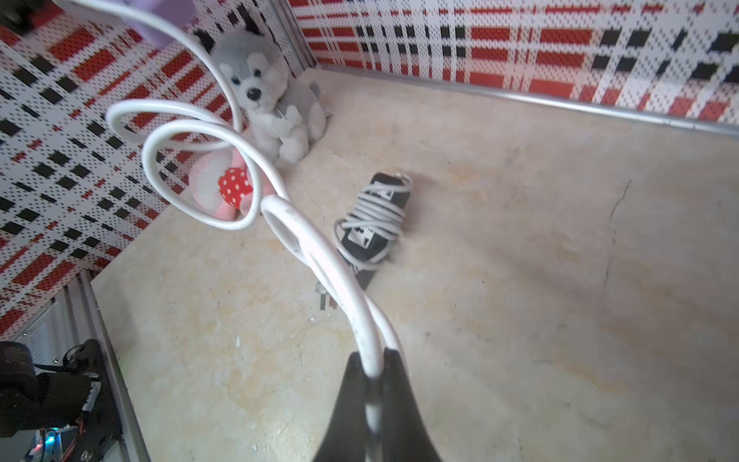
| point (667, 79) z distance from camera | 35.6 centimeters |
